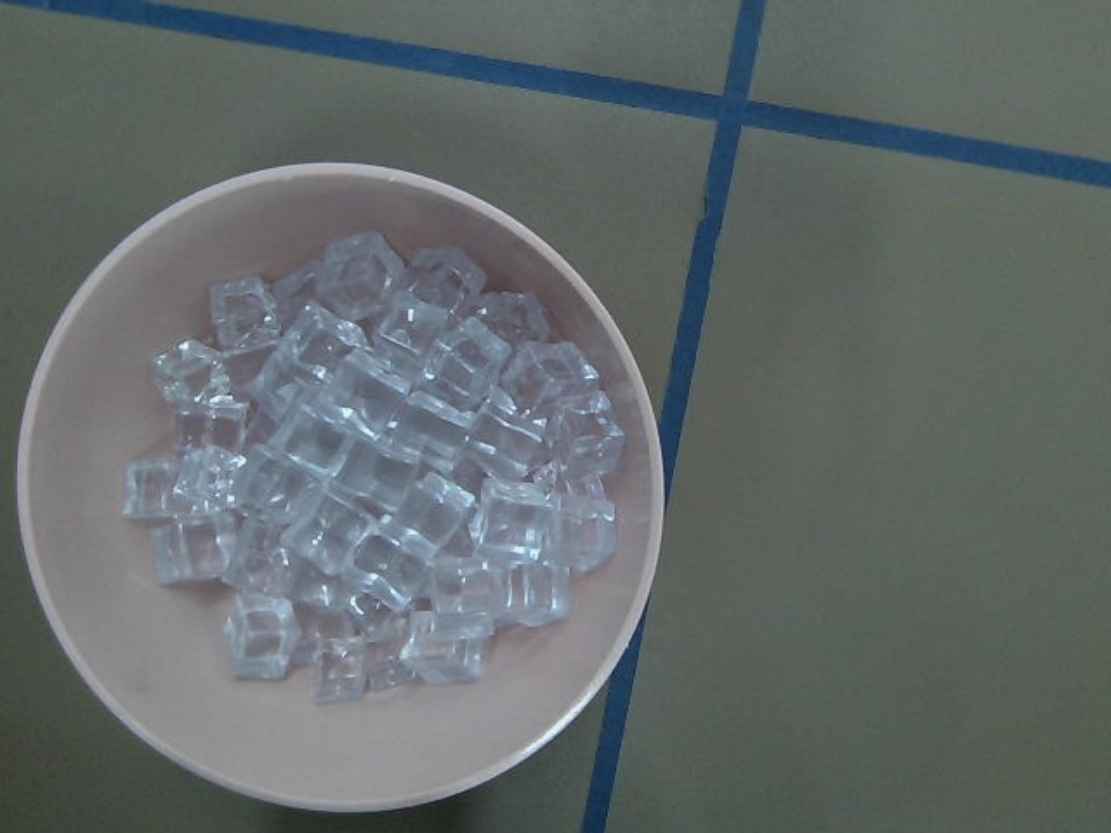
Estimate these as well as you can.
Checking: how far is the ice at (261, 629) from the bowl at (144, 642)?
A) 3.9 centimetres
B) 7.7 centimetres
A
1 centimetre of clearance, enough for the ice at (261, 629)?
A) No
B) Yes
A
